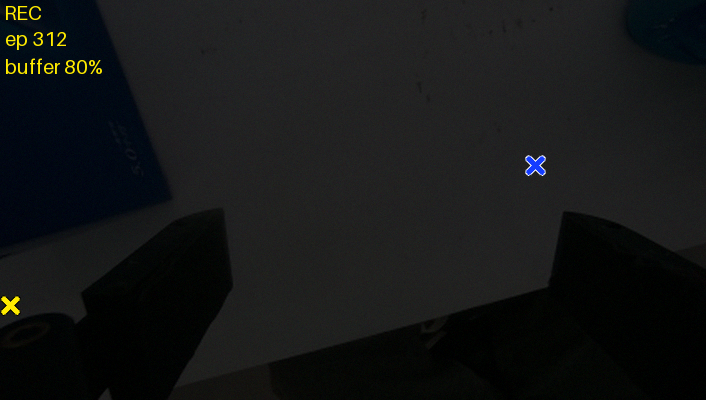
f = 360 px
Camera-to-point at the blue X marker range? Approx. 251 mm.
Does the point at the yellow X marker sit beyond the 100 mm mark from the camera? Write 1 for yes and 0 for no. 1
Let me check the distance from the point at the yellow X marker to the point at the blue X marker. Approx. 388 mm.
